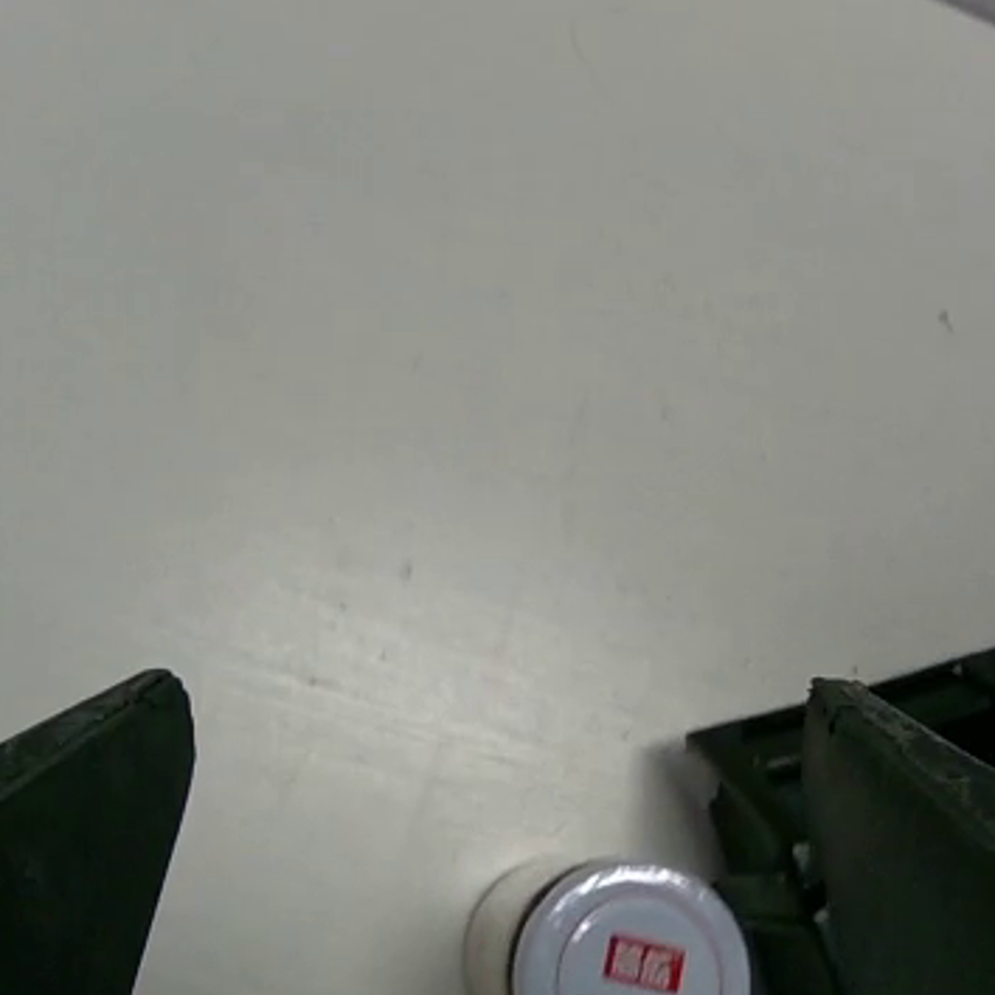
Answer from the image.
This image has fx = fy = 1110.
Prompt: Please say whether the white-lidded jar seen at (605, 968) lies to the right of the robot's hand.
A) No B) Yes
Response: B

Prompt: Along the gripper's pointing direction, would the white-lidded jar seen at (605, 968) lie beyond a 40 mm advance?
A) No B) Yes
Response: A

